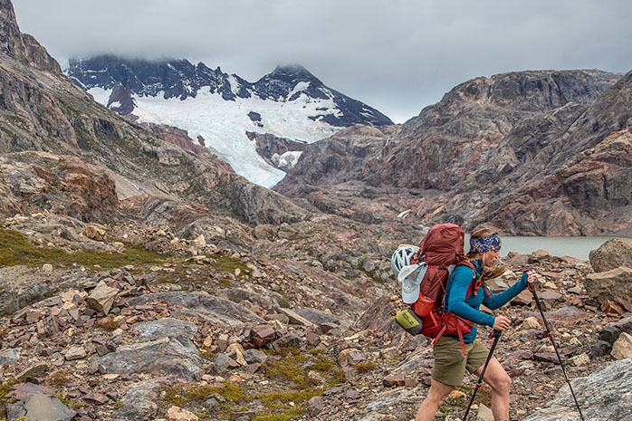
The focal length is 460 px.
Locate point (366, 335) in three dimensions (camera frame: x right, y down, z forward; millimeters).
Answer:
(1966, 5071, 18112)

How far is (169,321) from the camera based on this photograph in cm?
1622

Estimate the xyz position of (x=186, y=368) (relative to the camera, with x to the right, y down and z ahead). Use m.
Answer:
(-3.90, 4.78, 13.23)

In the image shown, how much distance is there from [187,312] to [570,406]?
44.6 feet

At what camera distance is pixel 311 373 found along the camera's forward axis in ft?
48.0

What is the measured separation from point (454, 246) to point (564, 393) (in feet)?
15.3

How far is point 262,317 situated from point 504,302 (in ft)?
55.0

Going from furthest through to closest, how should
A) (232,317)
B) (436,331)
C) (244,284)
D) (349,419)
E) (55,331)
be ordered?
(244,284), (232,317), (55,331), (349,419), (436,331)

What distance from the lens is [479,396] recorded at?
1013 cm

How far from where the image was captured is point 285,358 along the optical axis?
15.8 meters

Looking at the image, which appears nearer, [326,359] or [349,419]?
[349,419]

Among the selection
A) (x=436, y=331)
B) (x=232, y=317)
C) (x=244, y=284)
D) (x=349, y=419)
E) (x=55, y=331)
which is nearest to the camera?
(x=436, y=331)

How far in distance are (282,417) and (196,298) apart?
37.1 ft

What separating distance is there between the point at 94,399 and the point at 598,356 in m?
12.2

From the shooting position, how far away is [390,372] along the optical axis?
13.0m

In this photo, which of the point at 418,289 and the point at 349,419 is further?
the point at 349,419

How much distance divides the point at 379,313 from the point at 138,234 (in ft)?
101

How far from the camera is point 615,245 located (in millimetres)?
17573

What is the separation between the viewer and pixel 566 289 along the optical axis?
17.6m

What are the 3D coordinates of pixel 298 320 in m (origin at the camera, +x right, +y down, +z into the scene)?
(-0.97, 5.88, 23.58)

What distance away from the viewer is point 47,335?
15.0 metres

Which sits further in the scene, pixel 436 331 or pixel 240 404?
pixel 240 404

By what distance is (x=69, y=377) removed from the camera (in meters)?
11.8
